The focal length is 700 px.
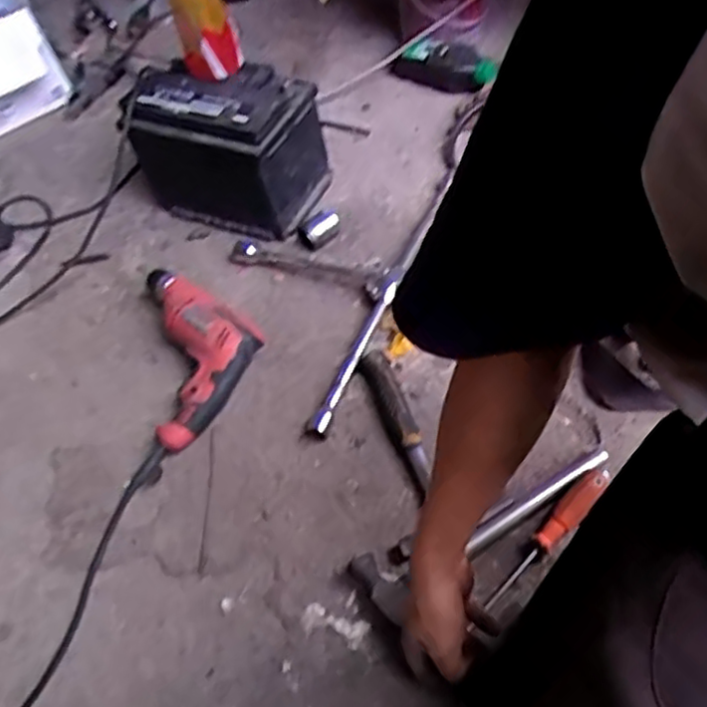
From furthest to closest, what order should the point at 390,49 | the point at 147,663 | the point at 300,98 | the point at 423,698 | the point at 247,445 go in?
the point at 390,49, the point at 300,98, the point at 247,445, the point at 147,663, the point at 423,698

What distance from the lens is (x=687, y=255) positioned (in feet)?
0.895

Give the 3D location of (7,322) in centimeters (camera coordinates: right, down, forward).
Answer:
(-48.9, -4.2, 105.3)

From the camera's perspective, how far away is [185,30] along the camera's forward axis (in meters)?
0.962

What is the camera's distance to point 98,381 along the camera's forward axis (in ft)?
3.213

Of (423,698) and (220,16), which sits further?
(220,16)

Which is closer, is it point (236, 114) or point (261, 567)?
point (261, 567)

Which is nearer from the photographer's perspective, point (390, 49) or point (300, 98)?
point (300, 98)

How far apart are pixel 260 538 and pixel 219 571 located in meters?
0.057

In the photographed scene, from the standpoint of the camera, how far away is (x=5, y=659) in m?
0.760

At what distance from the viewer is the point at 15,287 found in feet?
3.600

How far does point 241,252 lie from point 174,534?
43.1 centimetres

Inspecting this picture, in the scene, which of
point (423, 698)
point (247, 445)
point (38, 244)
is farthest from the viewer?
point (38, 244)

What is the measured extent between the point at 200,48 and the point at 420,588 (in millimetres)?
770

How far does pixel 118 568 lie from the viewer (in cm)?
80.5

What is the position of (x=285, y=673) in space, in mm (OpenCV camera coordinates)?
(-70, 330, 711)

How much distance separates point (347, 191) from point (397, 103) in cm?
23.8

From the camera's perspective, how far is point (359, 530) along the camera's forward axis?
798 mm

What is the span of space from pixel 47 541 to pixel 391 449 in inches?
16.49

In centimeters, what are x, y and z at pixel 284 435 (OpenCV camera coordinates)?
(-8.7, 10.6, 89.9)

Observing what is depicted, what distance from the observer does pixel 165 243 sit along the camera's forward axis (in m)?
1.136

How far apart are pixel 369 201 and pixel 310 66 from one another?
1.531ft

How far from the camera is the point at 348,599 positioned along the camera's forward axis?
0.751 metres
